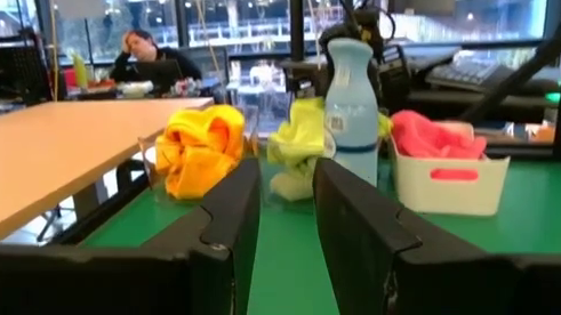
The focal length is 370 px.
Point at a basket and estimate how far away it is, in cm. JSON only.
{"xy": [443, 185], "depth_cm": 48.5}
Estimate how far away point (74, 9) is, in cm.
344.6
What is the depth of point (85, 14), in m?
3.499
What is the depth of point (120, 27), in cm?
375.0
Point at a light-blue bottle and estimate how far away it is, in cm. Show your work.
Position in the image: (350, 116)
Edge pixels: (325, 111), (377, 111)
Size in pixels = 377 − 325 = 52 px
Actual size ≈ 5.4 cm
Distance = focal length × actual size ÷ size in pixels = 370 × 5.4 ÷ 52 = 38.4 cm
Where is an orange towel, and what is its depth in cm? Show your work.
Position in the image: (200, 143)
Edge pixels: (157, 152), (242, 152)
Size in pixels = 242 − 157 = 85 px
Actual size ≈ 13.9 cm
Distance = focal length × actual size ÷ size in pixels = 370 × 13.9 ÷ 85 = 60.5 cm
